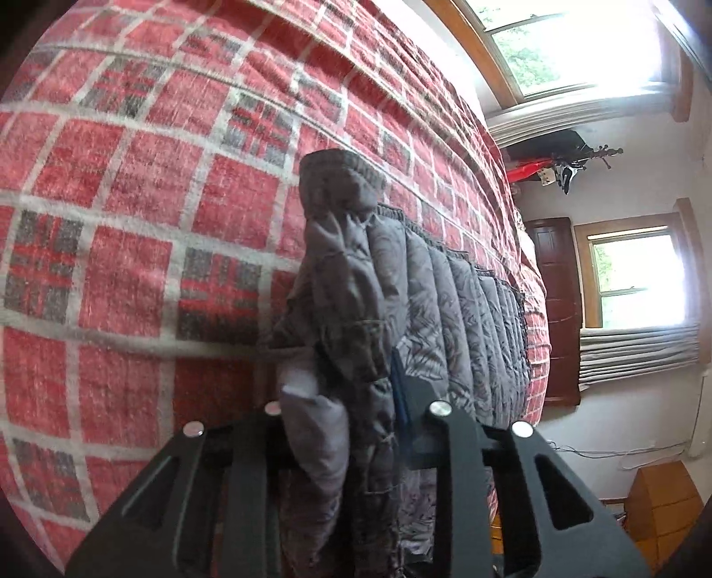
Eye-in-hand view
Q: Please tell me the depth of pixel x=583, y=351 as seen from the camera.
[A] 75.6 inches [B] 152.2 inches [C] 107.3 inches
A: [A] 75.6 inches
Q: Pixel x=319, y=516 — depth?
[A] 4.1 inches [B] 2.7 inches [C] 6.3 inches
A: [B] 2.7 inches
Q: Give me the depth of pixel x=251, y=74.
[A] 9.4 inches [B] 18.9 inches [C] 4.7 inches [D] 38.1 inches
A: [C] 4.7 inches
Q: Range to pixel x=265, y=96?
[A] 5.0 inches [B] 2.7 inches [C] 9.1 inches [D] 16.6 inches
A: [A] 5.0 inches
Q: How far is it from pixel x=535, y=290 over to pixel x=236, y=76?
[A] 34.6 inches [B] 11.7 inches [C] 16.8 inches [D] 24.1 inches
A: [A] 34.6 inches
